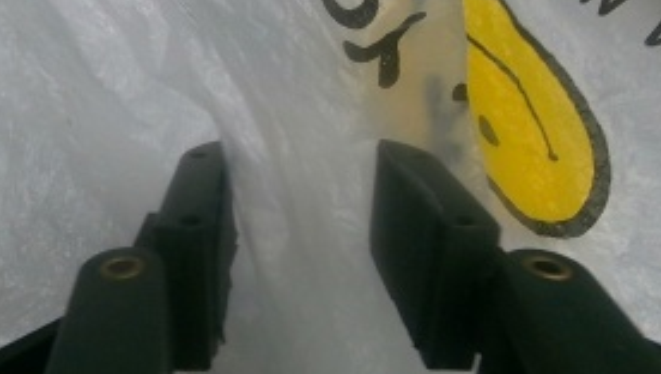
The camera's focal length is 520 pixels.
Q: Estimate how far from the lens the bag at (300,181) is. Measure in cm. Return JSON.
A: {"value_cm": 12.9}
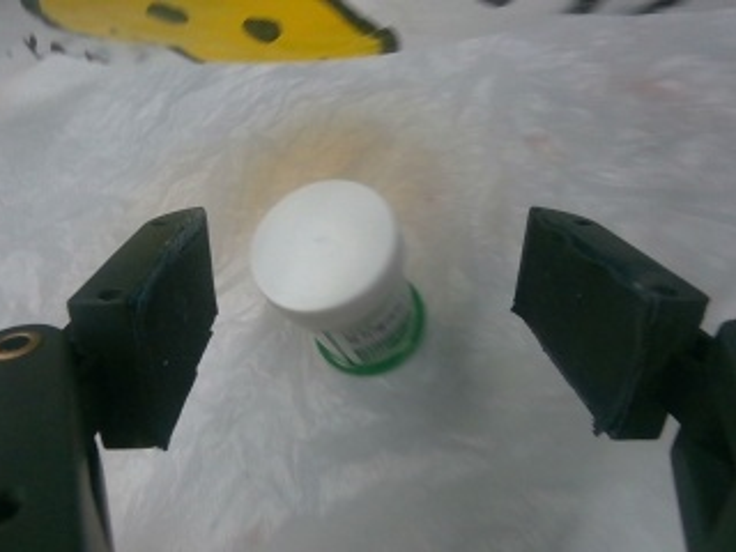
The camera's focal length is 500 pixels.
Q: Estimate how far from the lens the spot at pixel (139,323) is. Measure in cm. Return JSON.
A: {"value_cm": 7.7}
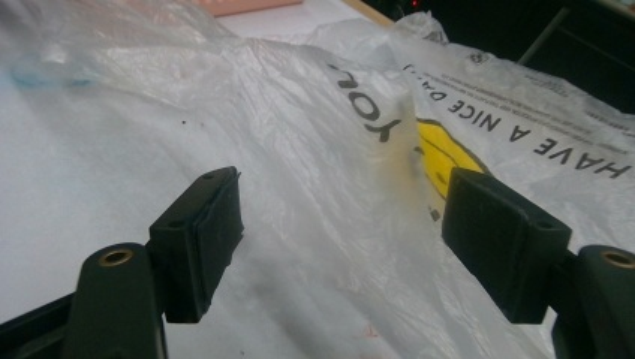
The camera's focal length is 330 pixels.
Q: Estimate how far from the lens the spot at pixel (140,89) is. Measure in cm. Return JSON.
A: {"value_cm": 24.2}
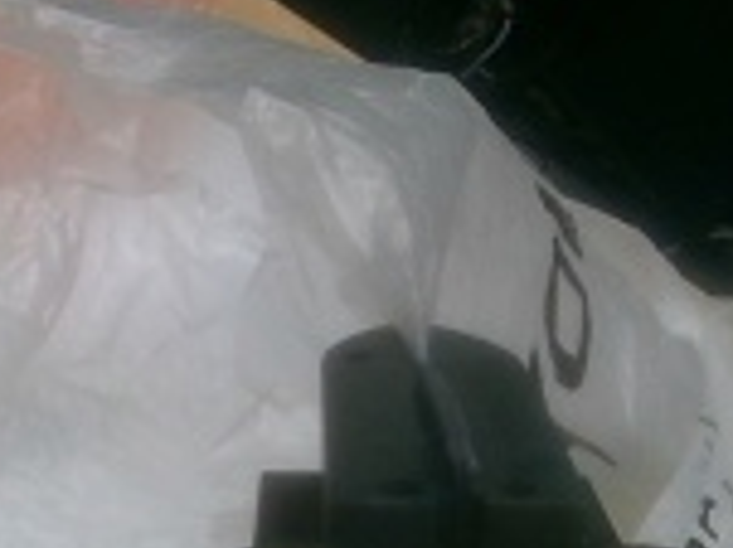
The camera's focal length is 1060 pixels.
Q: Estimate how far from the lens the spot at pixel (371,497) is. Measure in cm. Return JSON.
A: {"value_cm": 8.1}
